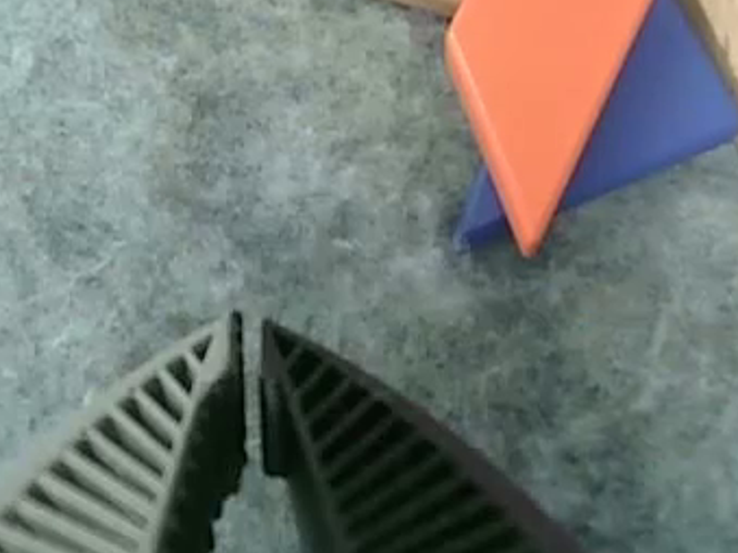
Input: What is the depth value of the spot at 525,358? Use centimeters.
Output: 14.1 cm
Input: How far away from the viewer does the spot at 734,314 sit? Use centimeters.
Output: 14.3 cm
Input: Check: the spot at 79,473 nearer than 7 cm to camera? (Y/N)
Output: N
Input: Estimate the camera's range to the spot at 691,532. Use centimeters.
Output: 14.1 cm
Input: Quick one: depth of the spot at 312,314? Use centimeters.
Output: 14.0 cm
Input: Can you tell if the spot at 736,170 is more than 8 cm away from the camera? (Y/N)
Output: Y
